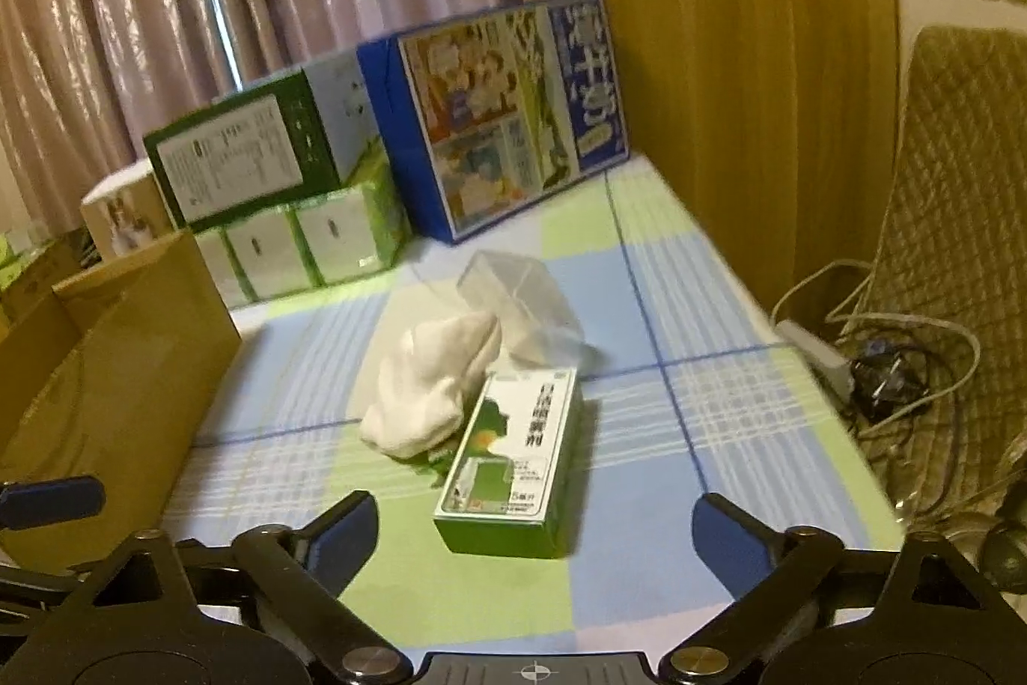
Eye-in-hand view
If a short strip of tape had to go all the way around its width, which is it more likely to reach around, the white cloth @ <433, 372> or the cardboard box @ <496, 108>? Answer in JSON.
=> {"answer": "the white cloth"}
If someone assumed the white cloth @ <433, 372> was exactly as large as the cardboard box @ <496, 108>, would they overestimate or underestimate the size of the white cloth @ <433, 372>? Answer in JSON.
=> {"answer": "overestimate"}
